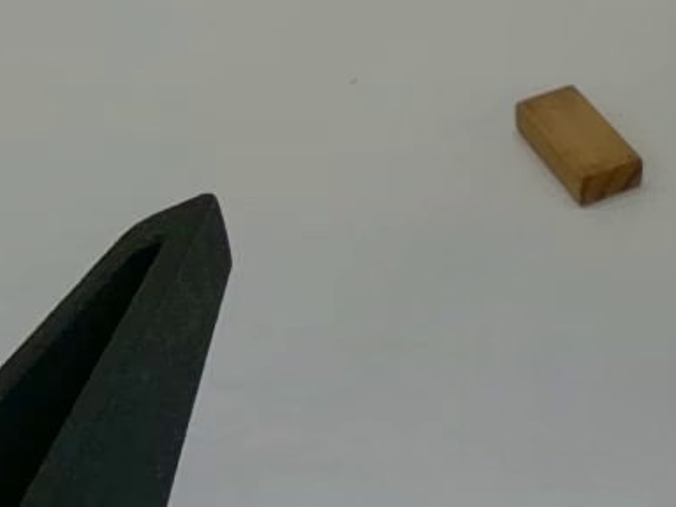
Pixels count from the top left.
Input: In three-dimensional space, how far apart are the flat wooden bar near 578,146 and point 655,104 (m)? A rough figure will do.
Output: 0.06 meters
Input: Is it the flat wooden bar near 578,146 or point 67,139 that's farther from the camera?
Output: point 67,139
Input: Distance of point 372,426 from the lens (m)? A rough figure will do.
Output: 0.38 meters
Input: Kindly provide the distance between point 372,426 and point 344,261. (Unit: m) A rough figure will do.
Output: 0.08 meters
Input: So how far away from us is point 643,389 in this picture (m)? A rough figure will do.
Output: 0.37 meters
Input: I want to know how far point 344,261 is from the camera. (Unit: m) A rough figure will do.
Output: 0.44 meters
